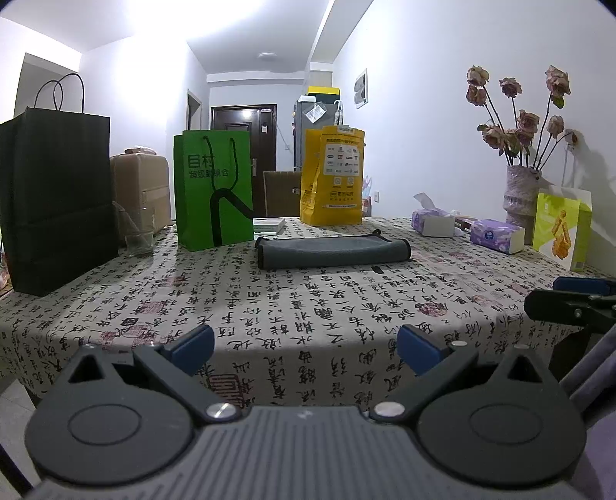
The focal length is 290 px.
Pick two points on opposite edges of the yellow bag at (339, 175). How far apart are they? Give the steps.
Actual size ~ 19.3 cm
Endpoints: (302, 174), (362, 177)
Size in the image = sqrt((362 - 302)**2 + (177 - 174)**2) = 60 px
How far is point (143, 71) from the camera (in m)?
2.31
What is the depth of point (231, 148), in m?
0.61
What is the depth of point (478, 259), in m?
0.56
